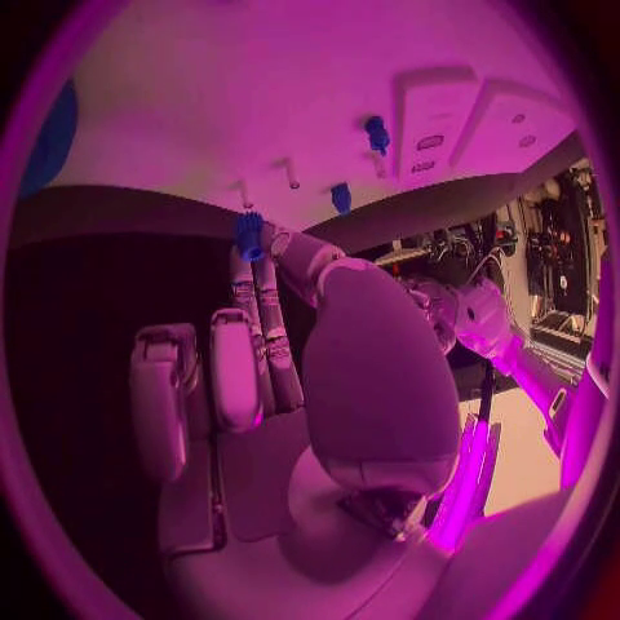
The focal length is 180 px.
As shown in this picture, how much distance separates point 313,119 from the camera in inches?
3.11

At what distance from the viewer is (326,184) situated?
0.505 feet

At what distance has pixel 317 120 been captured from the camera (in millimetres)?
81

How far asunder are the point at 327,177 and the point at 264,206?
2.71 inches

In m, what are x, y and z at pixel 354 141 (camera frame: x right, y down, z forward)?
(0.036, -0.098, 0.102)

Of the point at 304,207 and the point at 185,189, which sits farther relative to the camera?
the point at 304,207

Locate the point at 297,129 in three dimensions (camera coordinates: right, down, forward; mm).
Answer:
(-5, -89, 86)

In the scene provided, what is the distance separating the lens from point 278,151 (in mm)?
101

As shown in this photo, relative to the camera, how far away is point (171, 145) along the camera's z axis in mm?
63

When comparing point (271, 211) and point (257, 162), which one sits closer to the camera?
point (257, 162)

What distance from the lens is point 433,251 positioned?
45.94 inches

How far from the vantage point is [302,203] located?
0.604 feet

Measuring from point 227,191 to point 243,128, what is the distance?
0.06 m

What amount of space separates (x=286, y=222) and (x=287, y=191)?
71 millimetres

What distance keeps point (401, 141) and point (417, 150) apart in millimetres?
22

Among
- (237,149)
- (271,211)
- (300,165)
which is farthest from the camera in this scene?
(271,211)

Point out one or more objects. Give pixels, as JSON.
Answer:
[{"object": "board", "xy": [195, 105]}]

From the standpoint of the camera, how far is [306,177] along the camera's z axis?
13.8cm
